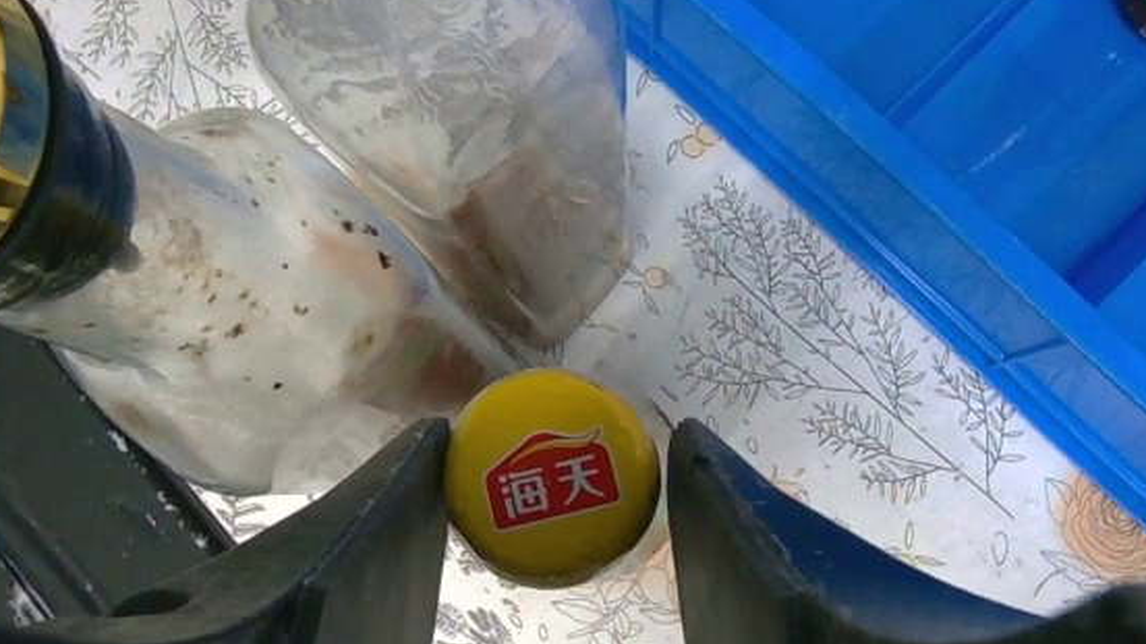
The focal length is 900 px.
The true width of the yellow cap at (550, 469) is 3.1 centimeters.
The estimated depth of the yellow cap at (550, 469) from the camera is 13.2 centimeters.
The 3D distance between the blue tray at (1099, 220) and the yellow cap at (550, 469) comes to 27.0 centimeters.
